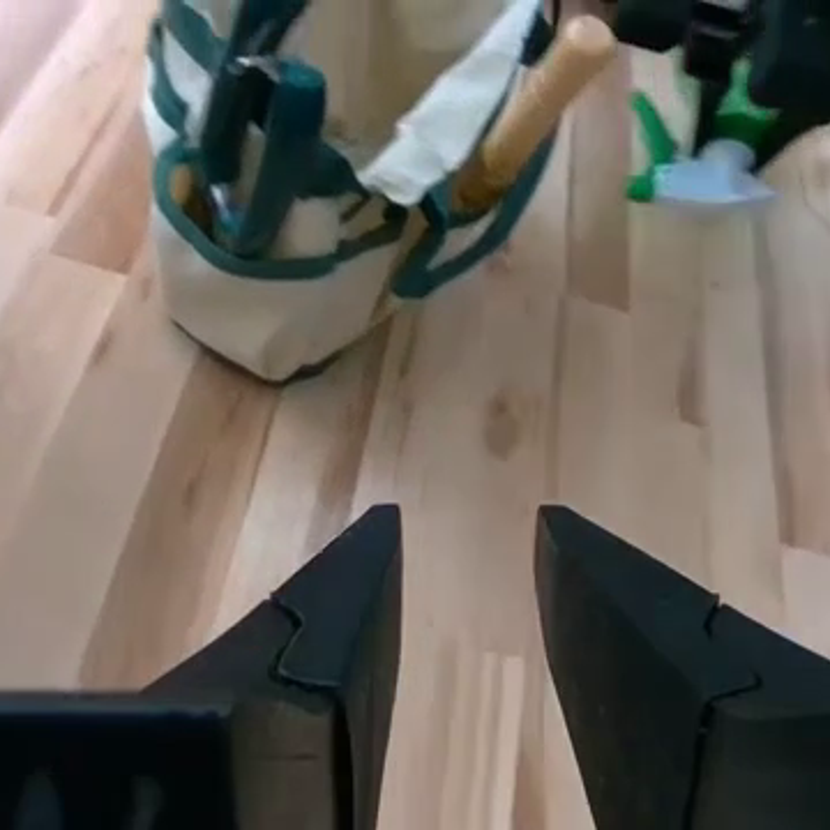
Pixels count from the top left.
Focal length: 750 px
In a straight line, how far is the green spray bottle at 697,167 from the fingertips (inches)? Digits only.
15.8
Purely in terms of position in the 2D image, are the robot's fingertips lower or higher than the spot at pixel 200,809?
higher
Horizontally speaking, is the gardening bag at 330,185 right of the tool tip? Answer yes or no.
no
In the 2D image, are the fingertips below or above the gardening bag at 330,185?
below
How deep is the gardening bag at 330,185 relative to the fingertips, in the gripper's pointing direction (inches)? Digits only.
6.0
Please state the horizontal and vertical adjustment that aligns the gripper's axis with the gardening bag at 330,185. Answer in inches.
1.3 to the left, 1.8 up
